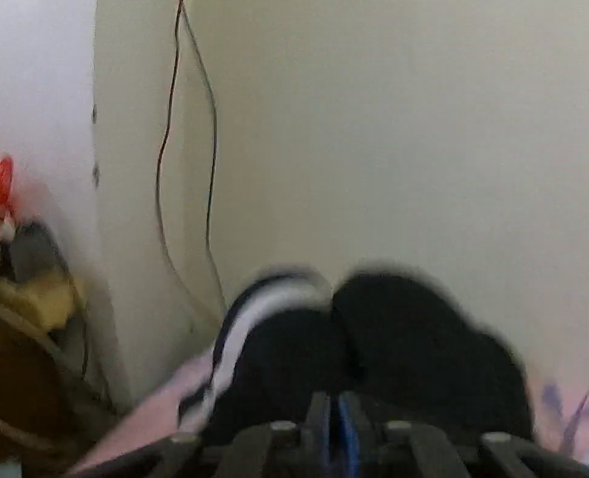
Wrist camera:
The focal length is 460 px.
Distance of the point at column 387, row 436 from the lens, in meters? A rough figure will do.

Somewhere near 0.09 m.

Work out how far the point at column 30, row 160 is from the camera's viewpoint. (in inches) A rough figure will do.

17 in, roughly.

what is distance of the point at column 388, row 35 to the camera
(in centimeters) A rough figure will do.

Close to 37 cm.

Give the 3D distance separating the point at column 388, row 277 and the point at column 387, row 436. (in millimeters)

It comes to 241 mm.

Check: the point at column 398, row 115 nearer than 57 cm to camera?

yes

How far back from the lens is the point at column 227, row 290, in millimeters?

Around 562 mm.

